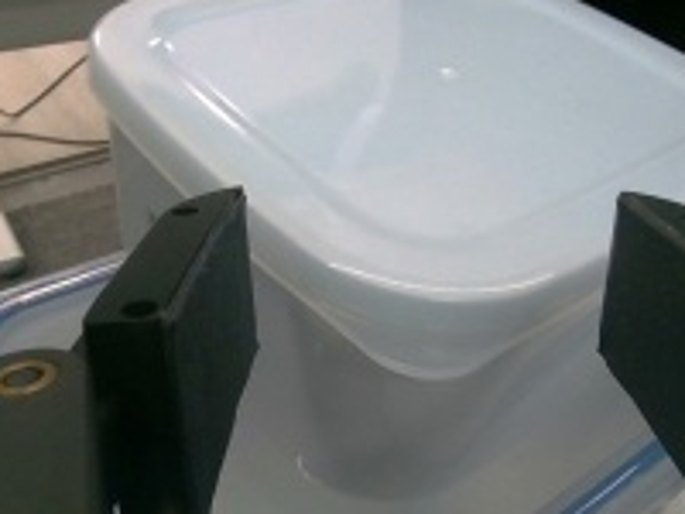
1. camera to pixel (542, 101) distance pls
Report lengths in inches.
7.5in from the camera.
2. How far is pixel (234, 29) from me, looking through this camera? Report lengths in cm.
Roughly 20.6cm from the viewpoint.
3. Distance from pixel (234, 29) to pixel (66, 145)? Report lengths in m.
Somewhere around 1.681m.
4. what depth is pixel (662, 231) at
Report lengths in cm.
It's about 9.3cm away.
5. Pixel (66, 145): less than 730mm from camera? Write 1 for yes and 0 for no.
0
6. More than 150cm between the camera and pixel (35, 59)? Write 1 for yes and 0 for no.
1
